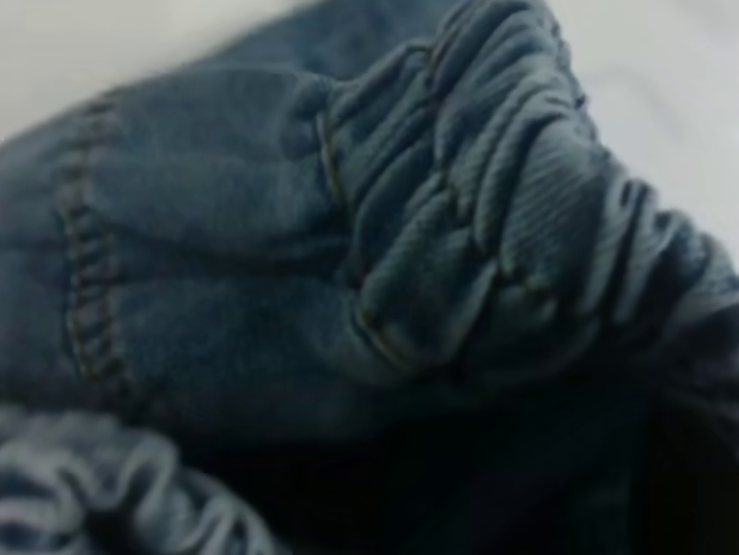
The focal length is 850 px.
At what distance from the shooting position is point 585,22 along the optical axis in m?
0.34

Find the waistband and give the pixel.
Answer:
(492, 233)

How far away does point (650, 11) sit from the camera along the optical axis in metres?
0.35

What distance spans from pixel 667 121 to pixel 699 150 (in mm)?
18

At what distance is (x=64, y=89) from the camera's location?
281 millimetres

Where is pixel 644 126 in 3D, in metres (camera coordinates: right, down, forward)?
(0.110, -0.060, 0.340)

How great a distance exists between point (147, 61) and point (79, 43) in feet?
0.07

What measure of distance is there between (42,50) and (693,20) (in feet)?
0.84

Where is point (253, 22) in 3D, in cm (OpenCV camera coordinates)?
(-4.1, -9.0, 30.2)

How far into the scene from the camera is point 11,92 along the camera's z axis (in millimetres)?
277

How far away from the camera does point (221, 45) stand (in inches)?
11.66

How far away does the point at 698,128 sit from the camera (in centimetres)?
34.8

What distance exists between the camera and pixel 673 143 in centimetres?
34.3

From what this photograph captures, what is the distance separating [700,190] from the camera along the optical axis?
1.127ft
